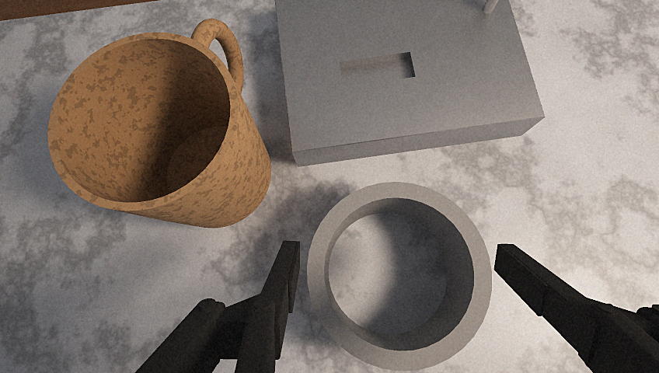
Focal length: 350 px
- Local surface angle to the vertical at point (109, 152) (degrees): 3
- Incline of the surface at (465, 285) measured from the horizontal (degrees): 90
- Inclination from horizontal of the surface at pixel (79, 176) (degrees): 89
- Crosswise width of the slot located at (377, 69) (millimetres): 18
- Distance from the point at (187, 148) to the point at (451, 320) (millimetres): 203
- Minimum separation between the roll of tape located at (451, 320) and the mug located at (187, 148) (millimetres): 46
